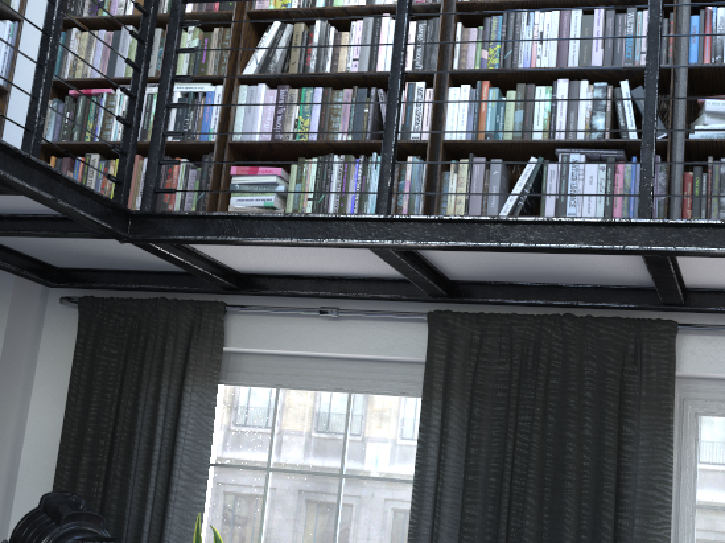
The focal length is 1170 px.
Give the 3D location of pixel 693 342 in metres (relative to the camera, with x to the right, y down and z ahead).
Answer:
(1.21, 0.26, 4.24)

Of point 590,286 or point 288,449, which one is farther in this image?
point 288,449

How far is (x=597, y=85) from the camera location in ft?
14.1

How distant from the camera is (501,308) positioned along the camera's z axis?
4509mm

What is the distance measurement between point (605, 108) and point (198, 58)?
1.73 metres

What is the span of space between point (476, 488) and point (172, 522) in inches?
47.9

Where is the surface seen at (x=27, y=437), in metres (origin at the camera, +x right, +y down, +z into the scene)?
(-1.42, 0.71, 5.06)

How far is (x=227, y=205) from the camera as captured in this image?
4.75 meters

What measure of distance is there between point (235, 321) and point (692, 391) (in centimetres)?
185

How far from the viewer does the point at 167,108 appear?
4104 millimetres

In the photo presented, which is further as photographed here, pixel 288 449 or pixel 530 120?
pixel 288 449

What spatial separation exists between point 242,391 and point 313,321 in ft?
1.54

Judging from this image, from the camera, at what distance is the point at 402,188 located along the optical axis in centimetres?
447

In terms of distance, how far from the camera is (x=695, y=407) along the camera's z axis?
430 cm

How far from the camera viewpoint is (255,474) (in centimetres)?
484

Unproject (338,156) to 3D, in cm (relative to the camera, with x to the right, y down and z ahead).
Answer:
(-9, -45, 461)

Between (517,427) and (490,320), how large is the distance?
16.2 inches

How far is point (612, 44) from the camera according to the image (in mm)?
4327

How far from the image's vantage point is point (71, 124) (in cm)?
501

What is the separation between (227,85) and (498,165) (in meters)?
1.22

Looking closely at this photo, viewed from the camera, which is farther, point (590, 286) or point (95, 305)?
point (95, 305)
